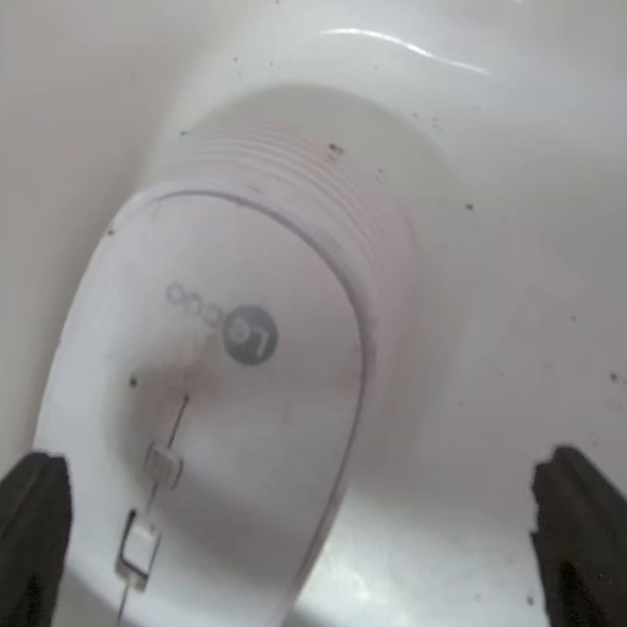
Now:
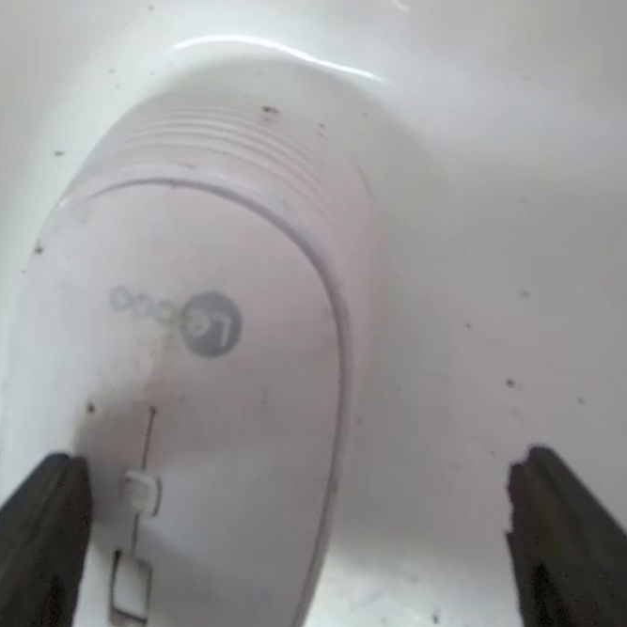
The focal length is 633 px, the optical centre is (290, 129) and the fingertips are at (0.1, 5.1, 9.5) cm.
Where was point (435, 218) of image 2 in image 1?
[539, 211]
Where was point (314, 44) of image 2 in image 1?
[430, 40]
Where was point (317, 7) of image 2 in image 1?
[438, 6]
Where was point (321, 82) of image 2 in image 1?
[430, 81]
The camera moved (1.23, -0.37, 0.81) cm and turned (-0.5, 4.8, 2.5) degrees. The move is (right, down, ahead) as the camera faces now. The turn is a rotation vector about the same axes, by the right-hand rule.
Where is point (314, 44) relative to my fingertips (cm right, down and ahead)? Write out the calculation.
Match in image 1: (430, 40)
Lens distortion: small
Corrected for the turn = (430, 40) rotated by (0.5, -4.8, -2.5) degrees = (371, 31)
Disparity in x = 371 - 314 = 57 px
Pixels from centre = 371 - 290 = 81 px
Depth = (focal length · move right - pixels from centre · move ahead) / disparity = (633 · 1.23 - 81 · 0.81) / 57 = (778.59 - 65.61) / 57 = 712.98 / 57 = 12.5 cm
Right of the camera = (x - centre x) · depth / focal length = (314 - 290) · 12.5 / 633 = 0.5 cm
Down from the camera = (y - centre y) · depth / focal length = (44 - 129) · 12.5 / 633 = -1.7 cm
Offset = (right, down, depth) - fingertips = (0.5, -1.7, 12.5) - (0.1, 5.1, 9.5) = (0.4, -6.8, 3.0) cm
Between the fingers? no
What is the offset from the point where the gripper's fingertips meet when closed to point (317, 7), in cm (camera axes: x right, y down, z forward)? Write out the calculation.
Match in image 1: (438, 6)
Lens distortion: small
Corrected for the turn = (438, 6) rotated by (0.5, -4.8, -2.5) degrees = (378, -3)
Disparity in x = 378 - 317 = 61 px
Pixels from centre = 378 - 290 = 88 px
Depth = (focal length · move right - pixels from centre · move ahead) / disparity = (633 · 1.23 - 88 · 0.81) / 61 = (778.59 - 71.28) / 61 = 707.31 / 61 = 11.6 cm
Right of the camera = (x - centre x) · depth / focal length = (317 - 290) · 11.6 / 633 = 0.5 cm
Down from the camera = (y - centre y) · depth / focal length = (7 - 129) · 11.6 / 633 = -2.2 cm
Offset = (right, down, depth) - fingertips = (0.5, -2.2, 11.6) - (0.1, 5.1, 9.5) = (0.4, -7.3, 2.1) cm
Between the fingers? no
